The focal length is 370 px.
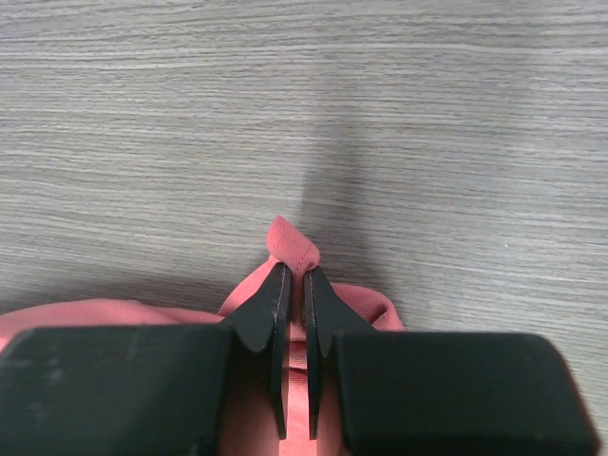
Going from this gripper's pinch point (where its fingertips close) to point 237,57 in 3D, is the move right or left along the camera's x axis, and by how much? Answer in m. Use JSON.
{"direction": "left", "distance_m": 0.030}

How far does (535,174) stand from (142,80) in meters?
0.195

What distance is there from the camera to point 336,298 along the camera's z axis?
0.338 feet

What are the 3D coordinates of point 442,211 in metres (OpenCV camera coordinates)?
(0.064, -0.007, 0.173)

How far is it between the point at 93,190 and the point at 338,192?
5.58 inches

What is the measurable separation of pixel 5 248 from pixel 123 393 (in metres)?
0.272

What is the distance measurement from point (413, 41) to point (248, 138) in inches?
3.44

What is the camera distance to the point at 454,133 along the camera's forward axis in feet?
0.540

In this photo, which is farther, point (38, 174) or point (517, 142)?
point (38, 174)

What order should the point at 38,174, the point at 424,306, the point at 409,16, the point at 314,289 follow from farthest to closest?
the point at 38,174, the point at 424,306, the point at 409,16, the point at 314,289

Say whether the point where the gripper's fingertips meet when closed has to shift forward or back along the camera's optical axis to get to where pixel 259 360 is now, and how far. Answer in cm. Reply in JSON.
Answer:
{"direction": "back", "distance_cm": 9.0}

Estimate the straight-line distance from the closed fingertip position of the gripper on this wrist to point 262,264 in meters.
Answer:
0.052

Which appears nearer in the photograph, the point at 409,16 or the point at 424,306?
the point at 409,16

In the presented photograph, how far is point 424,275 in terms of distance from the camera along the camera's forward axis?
181 mm

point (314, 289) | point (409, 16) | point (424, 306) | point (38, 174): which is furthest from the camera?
point (38, 174)

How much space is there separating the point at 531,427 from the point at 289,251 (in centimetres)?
11.6

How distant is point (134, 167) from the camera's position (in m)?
0.204

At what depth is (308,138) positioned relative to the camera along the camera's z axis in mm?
179

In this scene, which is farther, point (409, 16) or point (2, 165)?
point (2, 165)

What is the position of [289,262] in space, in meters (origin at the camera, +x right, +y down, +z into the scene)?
(-0.006, 0.013, 0.141)

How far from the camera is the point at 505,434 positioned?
0.029 meters

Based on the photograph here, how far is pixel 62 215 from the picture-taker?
22.1cm

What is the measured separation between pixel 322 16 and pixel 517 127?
9.9cm

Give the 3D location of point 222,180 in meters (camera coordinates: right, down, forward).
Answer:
(-0.043, -0.025, 0.194)

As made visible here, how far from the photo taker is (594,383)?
17.4 centimetres

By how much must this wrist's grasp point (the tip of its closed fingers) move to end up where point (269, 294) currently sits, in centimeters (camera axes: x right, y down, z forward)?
(-0.7, 0.1, -4.4)

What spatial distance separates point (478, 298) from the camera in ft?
0.584
